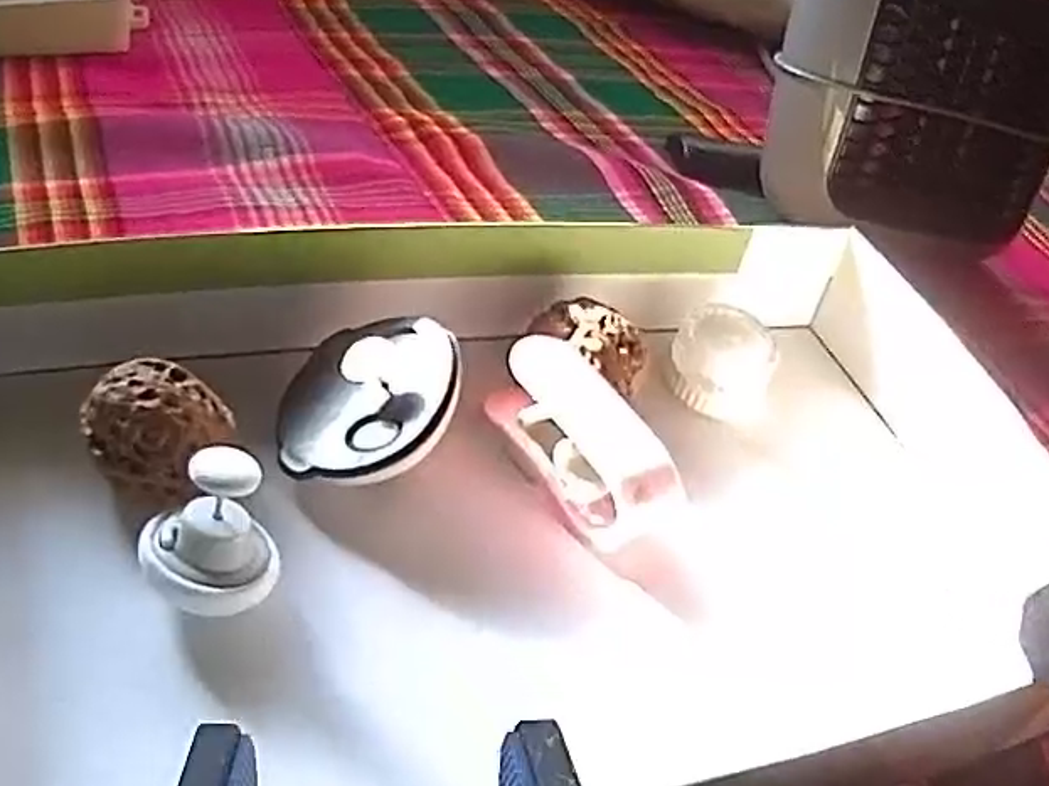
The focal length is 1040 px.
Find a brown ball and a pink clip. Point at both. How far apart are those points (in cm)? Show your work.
Brown ball: pixel (145, 413), depth ≈ 19.3 cm
Pink clip: pixel (605, 465), depth ≈ 20.7 cm
Offset across the image ≈ 9.1 cm
Depth offset = 20.7 − 19.3 = 1.4 cm
Straight-line distance = √(offset across the image² + depth offset²) = √(9.1² + 1.4²) = 9.2 cm
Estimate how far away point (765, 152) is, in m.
0.331
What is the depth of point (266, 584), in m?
0.188
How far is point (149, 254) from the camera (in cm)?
22.1
